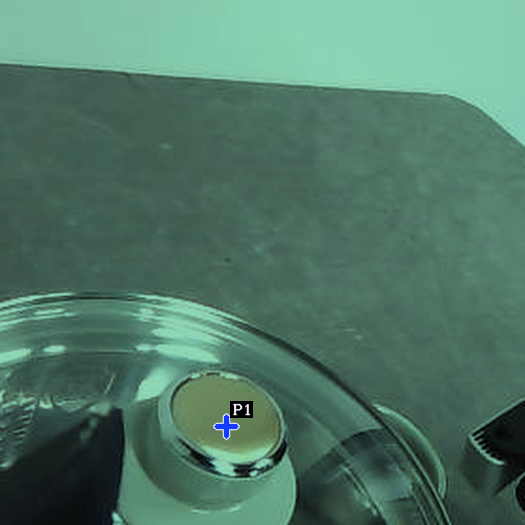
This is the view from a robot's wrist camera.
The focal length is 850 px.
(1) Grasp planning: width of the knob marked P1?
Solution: ~41 millimetres
